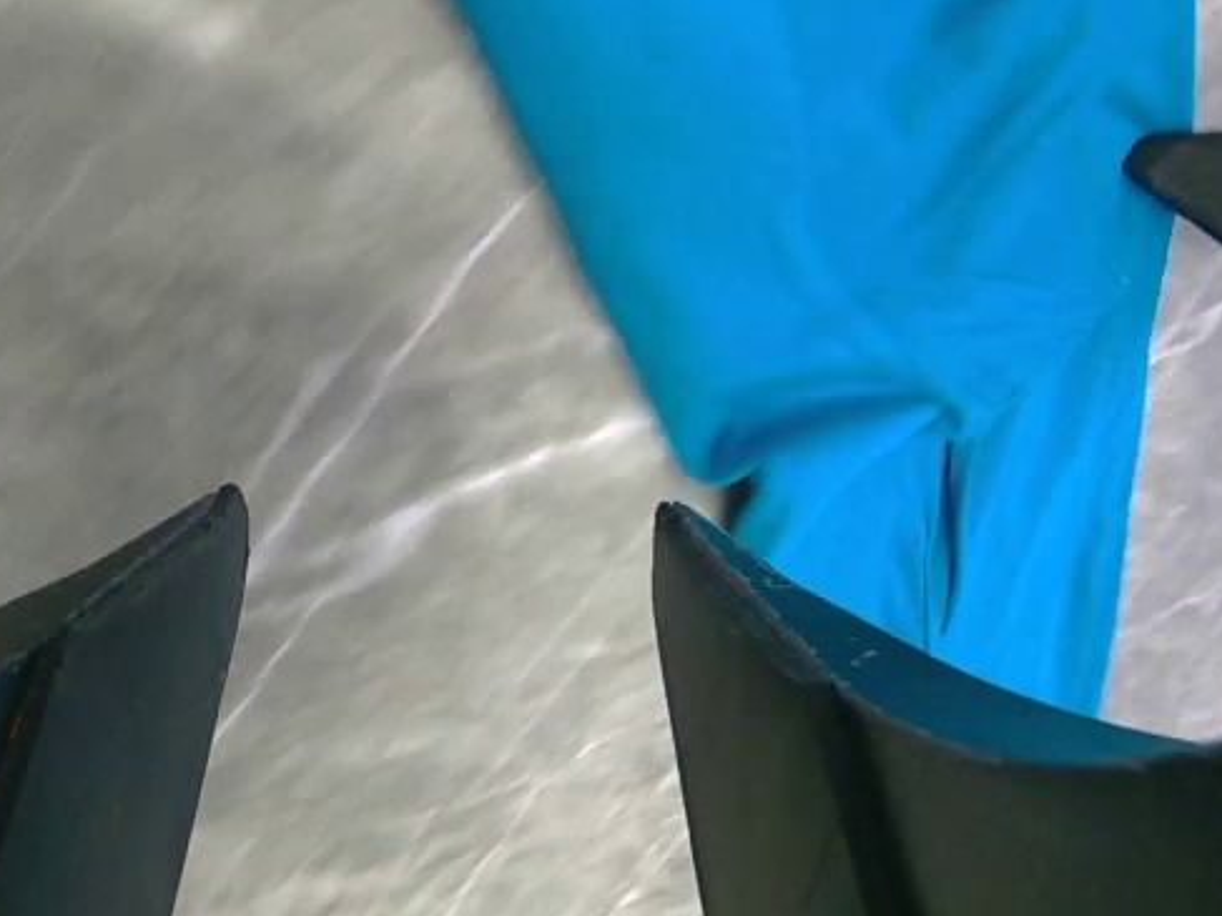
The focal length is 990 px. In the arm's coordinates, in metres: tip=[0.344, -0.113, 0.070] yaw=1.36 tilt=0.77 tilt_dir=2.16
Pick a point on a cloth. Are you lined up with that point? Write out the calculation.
Cloth: pixel (831, 56)
Where the gripper would land if lowered straight down: (294, 404)
Gap right in the picture: about 0.139 m
Gap up in the picture: about 0.066 m
Picture right, in the arm's axes = (cos(yaw), sin(yaw)) = (cos(1.36), sin(1.36)) = (0.209, 0.978)
Picture up, in the arm's axes = (-sin(yaw), cos(yaw)) = (-0.978, 0.209)
Move = gap right * picture right + gap up * picture up = 0.139 * (0.209, 0.978) + 0.066 * (-0.978, 0.209) = (-0.035, 0.150) m
New position = tip + move = (0.344, -0.113) + (-0.035, 0.150) = (0.309, 0.037) m
Length of the move = sqrt((-0.035)^2 + 0.150^2) = 0.154 m
Lined up (within 0.02 m)? 0.154 >= 0.02, so no
